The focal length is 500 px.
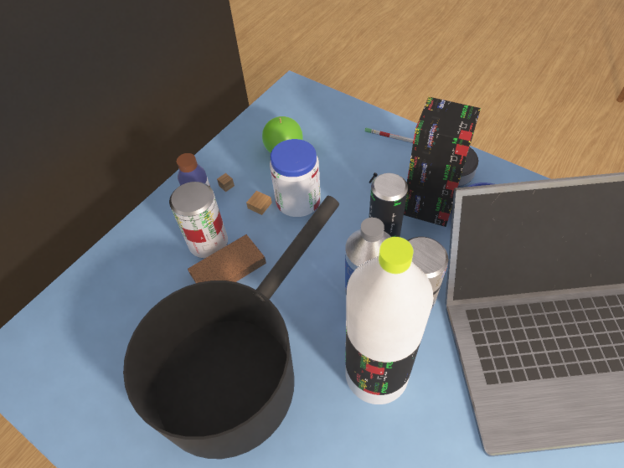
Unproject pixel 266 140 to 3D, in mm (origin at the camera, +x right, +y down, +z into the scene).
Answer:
(-82, -170, 909)

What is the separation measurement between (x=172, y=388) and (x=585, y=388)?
55.8 cm

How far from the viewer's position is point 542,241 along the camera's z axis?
2.268 feet

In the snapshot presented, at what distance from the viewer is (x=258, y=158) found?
0.951 m

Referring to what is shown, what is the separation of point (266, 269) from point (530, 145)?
1721 millimetres

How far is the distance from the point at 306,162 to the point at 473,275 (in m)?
0.300

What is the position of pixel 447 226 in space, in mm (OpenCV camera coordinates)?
(228, -13, 840)

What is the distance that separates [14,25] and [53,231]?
385mm

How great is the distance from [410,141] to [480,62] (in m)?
1.786

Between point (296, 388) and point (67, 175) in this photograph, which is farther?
point (67, 175)

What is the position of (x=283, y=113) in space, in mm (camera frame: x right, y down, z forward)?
(-58, -245, 1021)

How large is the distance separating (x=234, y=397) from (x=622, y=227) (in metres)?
0.582

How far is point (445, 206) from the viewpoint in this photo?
0.799 metres

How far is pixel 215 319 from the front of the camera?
74.7 cm

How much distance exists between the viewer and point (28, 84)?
0.798 meters

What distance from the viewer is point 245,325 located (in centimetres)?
75.0

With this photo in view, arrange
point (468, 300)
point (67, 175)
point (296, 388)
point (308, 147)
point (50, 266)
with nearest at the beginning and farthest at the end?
point (296, 388), point (468, 300), point (308, 147), point (67, 175), point (50, 266)

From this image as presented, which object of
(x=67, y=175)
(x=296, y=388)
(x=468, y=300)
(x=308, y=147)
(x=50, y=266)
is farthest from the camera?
(x=50, y=266)

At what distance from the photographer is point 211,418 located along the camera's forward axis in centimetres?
67.5

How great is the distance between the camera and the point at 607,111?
222.9 centimetres

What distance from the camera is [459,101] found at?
2313 mm

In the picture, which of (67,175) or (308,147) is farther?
(67,175)
